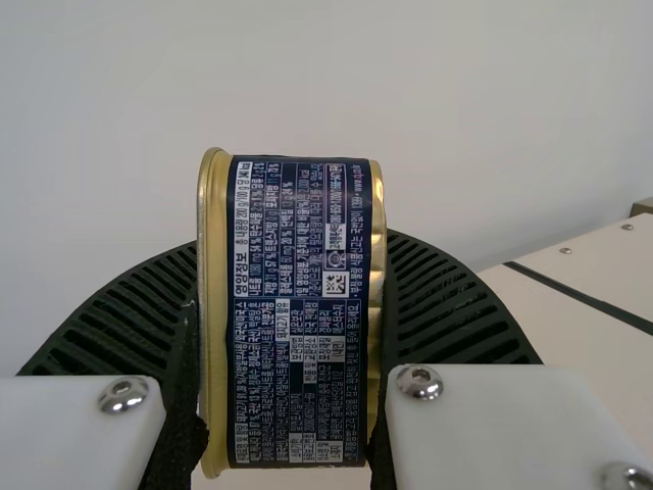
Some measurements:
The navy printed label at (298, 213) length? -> approx. 8.0 cm
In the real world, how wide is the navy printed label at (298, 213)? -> approx. 3.4 cm
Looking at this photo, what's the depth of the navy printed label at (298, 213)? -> approx. 9.8 cm
